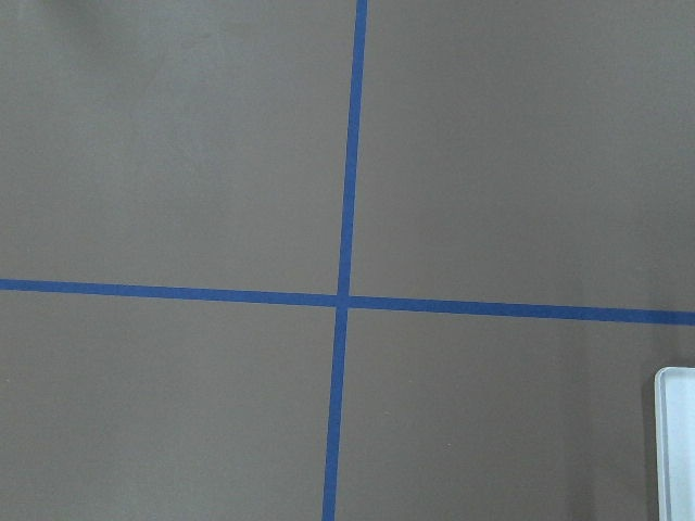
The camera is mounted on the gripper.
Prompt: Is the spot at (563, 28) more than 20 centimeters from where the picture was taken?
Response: Yes

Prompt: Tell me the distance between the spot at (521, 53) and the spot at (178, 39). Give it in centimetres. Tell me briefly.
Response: They're about 32.0 centimeters apart.

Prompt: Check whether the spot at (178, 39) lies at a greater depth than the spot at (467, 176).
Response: Yes

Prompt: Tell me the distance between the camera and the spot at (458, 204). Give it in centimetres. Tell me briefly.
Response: It's roughly 41.9 centimeters from the lens.

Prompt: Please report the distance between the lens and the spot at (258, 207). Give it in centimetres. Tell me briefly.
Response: The camera is 44.7 centimeters from the spot at (258, 207).

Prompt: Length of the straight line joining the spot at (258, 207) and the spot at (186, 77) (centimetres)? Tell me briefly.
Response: Around 15.2 centimeters.

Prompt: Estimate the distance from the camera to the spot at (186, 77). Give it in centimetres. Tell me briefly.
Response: The depth is 48.0 centimeters.

